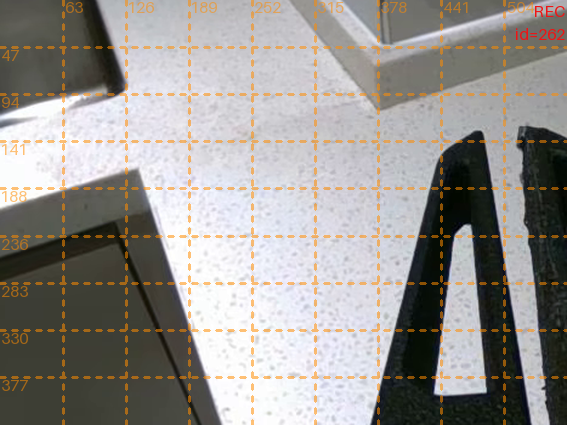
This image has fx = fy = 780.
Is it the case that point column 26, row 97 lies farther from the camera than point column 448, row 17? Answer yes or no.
Yes.
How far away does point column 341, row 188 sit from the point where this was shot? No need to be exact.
About 20 inches.
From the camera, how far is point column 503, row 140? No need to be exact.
About 21 inches.
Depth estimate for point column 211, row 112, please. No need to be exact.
About 24 inches.
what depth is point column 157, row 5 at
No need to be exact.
About 30 inches.
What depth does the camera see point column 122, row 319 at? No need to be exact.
About 26 inches.
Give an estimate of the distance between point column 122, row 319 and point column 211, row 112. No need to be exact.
About 7 inches.
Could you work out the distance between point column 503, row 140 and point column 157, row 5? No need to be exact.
About 15 inches.
